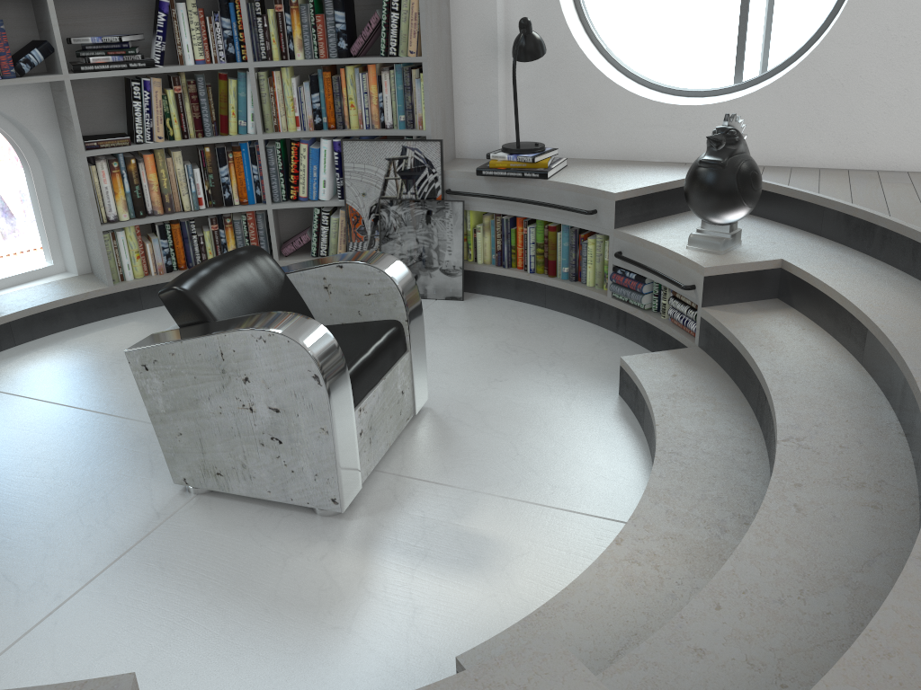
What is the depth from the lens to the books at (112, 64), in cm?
417.7
